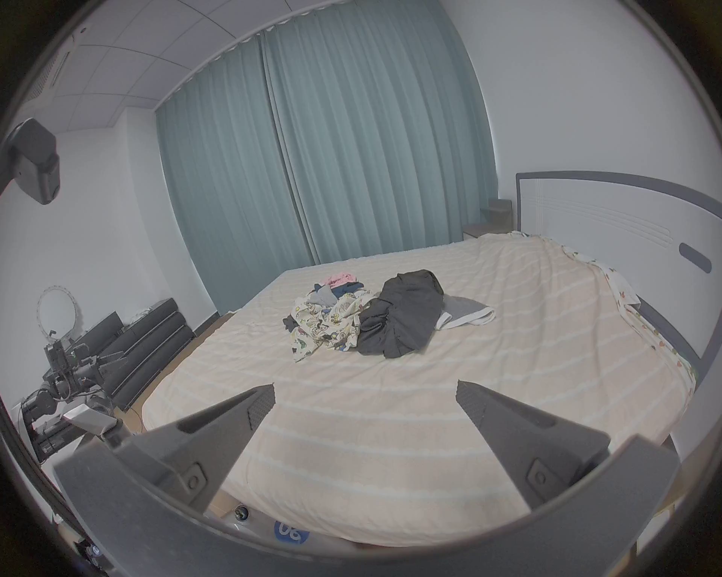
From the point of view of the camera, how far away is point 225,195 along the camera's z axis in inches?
62.70

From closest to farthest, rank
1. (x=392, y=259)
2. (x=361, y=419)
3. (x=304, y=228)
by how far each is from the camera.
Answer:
1. (x=361, y=419)
2. (x=392, y=259)
3. (x=304, y=228)

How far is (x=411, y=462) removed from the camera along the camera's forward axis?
27.4cm

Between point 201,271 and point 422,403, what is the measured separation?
2669mm

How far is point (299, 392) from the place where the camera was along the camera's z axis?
48.3 centimetres

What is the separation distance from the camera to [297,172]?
1.452 meters

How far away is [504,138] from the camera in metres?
1.013

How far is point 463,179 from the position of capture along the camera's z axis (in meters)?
1.399

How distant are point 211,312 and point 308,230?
1742mm

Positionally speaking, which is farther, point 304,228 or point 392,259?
point 304,228

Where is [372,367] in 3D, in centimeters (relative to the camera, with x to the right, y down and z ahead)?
(3.3, 21.6, 51.2)

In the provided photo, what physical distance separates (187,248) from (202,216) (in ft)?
1.657

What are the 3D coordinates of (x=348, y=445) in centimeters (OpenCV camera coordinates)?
(-2.5, 31.9, 33.1)

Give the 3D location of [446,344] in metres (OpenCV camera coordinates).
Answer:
(0.245, 0.158, 0.516)

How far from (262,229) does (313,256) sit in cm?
58.8

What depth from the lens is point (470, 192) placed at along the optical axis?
1449 mm

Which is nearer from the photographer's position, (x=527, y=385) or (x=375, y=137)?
(x=527, y=385)

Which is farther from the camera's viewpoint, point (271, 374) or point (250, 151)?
point (250, 151)

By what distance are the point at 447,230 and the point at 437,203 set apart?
0.827 ft

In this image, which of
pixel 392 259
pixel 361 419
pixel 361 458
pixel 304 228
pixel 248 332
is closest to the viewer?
pixel 361 458

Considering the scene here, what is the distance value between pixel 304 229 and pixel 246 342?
1.191 meters

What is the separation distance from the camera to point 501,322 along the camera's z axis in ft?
1.672

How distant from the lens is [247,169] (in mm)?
1472
